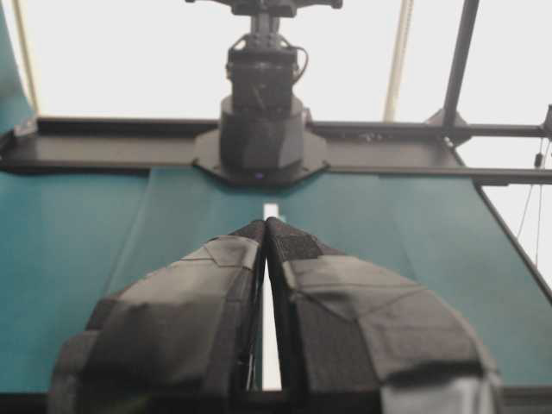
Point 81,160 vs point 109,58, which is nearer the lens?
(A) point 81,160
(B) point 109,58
(A) point 81,160
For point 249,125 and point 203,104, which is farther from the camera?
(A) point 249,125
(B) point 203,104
(B) point 203,104
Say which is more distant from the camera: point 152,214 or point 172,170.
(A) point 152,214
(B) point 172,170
(B) point 172,170
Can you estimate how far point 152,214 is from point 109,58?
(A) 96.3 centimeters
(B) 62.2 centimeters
(A) 96.3 centimeters
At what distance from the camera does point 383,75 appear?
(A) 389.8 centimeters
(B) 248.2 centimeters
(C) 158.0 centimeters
(C) 158.0 centimeters
